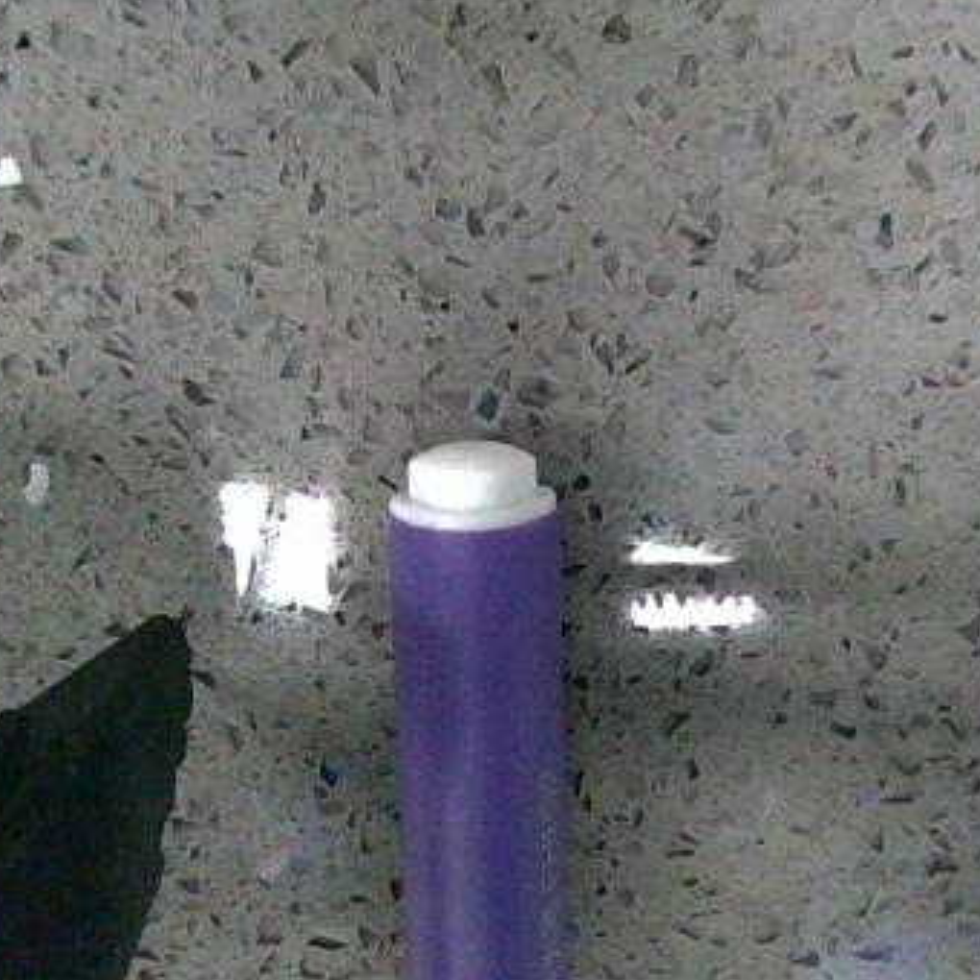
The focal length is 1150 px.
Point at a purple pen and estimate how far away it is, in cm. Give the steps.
Position in the image: (477, 534)
Opposite edges: (401, 772), (562, 768)
Span in pixels = sqrt((562 - 401)**2 + (772 - 768)**2) = 161 px
Physical span ~ 1.5 cm
Distance from the camera = focal length * physical span / span in pixels = 1150 * 1.5 / 161 = 10.7 cm
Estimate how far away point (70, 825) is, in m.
0.084
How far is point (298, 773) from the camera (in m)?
0.117
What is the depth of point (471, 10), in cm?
11.0
